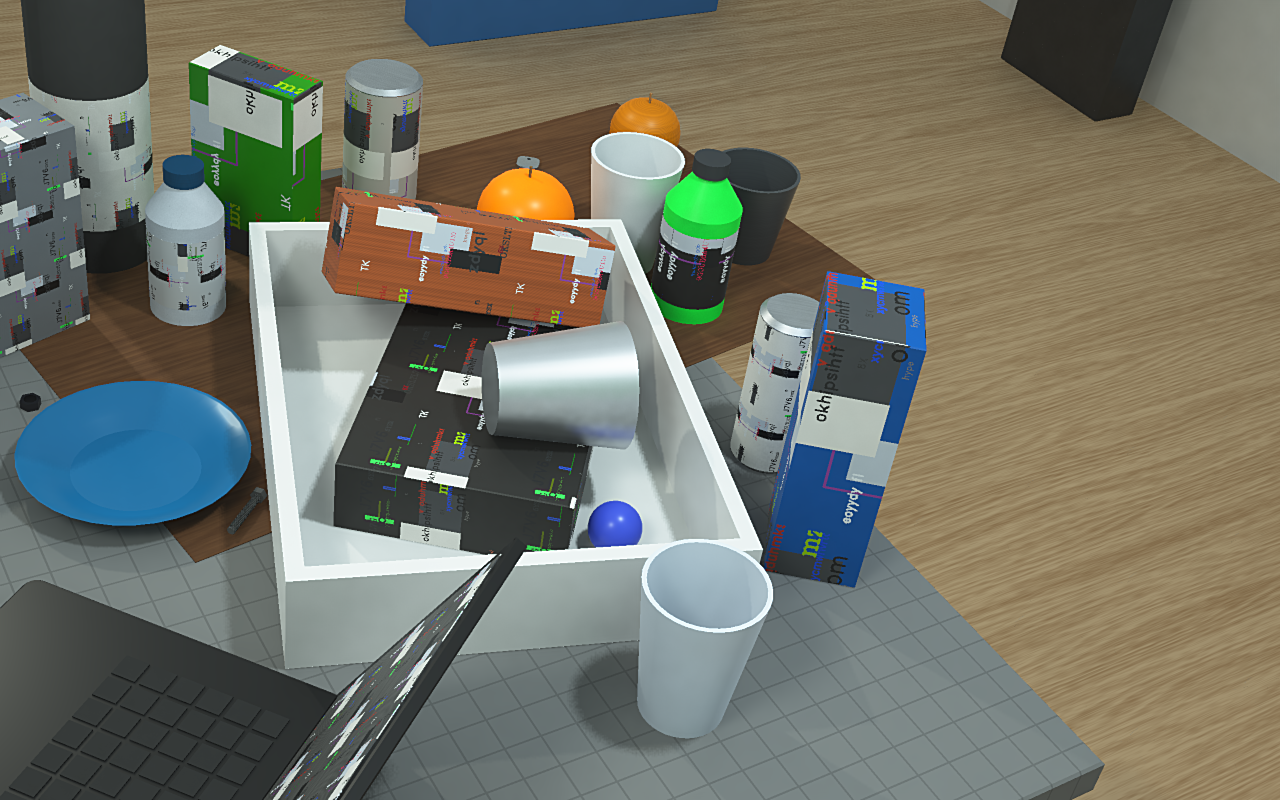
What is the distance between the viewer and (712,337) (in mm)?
1354

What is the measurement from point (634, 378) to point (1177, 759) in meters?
1.541

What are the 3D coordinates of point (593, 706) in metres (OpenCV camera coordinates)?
(-0.029, 0.192, 1.014)

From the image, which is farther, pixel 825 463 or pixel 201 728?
pixel 825 463

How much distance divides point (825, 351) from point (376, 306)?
1.471ft

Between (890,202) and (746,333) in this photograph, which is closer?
(746,333)

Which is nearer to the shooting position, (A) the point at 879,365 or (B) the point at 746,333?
(A) the point at 879,365

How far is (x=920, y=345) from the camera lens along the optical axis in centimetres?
101.3

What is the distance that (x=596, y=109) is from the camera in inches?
65.01

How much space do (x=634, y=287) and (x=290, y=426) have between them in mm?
285

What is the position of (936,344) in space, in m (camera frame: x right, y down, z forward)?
(0.565, -0.106, 3.080)

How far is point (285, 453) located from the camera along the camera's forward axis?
1.048m

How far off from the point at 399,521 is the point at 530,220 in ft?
0.931

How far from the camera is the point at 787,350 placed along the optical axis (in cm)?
114.9

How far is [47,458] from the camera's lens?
3.629ft

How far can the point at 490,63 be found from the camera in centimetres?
376.0

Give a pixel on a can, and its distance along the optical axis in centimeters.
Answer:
(382, 128), 137.9 centimeters

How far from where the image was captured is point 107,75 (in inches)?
47.53

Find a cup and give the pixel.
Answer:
[760, 204]
